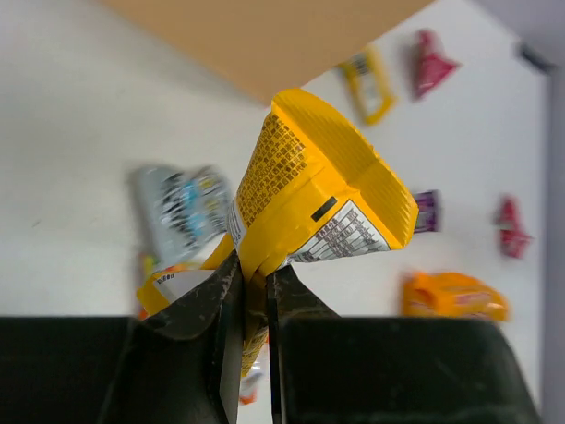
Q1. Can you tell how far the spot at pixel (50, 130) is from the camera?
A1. 29.2 centimetres

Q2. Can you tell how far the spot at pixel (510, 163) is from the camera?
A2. 66.5 centimetres

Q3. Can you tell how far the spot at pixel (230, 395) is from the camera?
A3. 9.7 centimetres

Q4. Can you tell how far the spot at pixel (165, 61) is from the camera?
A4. 34.7 centimetres

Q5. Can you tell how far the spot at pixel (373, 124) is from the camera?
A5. 48.8 centimetres

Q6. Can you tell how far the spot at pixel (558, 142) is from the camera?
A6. 75.8 centimetres

